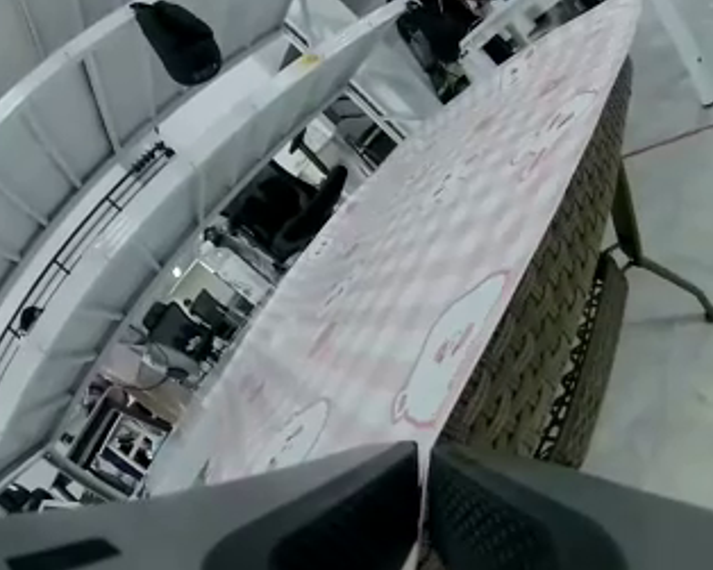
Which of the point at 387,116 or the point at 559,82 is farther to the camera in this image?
the point at 387,116

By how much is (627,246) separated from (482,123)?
32.1 centimetres

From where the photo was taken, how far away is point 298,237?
5.281ft

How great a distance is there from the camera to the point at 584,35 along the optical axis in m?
0.301

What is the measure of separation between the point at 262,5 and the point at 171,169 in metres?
0.935

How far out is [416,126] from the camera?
5.082 feet

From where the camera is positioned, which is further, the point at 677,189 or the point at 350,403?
the point at 677,189

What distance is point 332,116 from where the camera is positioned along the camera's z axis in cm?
338.0

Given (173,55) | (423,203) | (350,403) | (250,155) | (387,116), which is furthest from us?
(387,116)

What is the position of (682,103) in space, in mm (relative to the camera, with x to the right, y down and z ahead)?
(1244, -740, 874)

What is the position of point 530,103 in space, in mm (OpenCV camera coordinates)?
(176, -195, 304)

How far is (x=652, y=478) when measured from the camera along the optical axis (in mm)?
442

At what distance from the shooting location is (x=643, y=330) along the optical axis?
63.9 cm

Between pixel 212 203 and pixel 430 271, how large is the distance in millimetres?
1158

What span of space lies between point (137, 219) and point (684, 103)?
1.809 m

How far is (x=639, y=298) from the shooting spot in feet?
2.282

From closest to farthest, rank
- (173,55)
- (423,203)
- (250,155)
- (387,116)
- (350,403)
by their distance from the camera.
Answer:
(350,403)
(423,203)
(173,55)
(250,155)
(387,116)

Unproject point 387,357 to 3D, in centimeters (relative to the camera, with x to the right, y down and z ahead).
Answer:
(1.7, 4.2, 19.6)

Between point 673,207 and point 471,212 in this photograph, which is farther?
point 673,207

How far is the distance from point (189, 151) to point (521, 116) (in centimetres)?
68.3

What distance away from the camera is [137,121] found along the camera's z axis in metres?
1.122

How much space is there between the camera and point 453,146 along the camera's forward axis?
0.437m

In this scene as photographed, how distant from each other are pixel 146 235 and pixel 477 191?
0.791 metres
